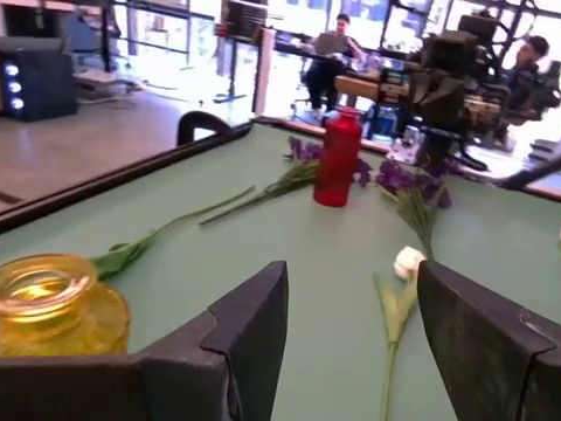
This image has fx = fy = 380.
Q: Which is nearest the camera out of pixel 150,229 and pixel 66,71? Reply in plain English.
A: Should be pixel 150,229.
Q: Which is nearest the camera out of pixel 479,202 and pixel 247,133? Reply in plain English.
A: Should be pixel 479,202.
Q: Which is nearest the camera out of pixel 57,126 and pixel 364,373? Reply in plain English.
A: Should be pixel 364,373.
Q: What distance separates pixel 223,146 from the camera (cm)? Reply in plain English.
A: It's about 68.2 cm away.
